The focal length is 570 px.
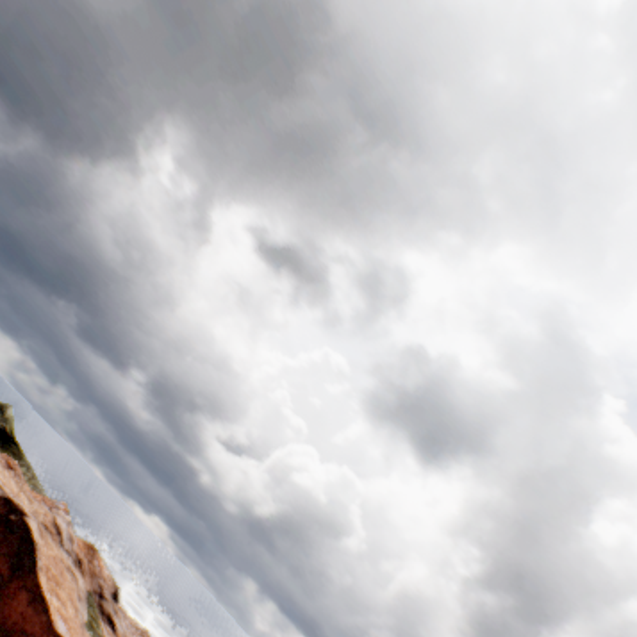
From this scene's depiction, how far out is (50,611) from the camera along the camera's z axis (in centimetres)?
3301

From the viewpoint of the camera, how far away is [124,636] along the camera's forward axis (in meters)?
50.1

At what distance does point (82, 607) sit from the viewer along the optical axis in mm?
45460

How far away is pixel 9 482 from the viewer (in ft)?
136

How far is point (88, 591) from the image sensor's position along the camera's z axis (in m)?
48.0

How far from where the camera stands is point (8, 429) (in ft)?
188

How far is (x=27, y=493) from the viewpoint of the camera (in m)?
44.2
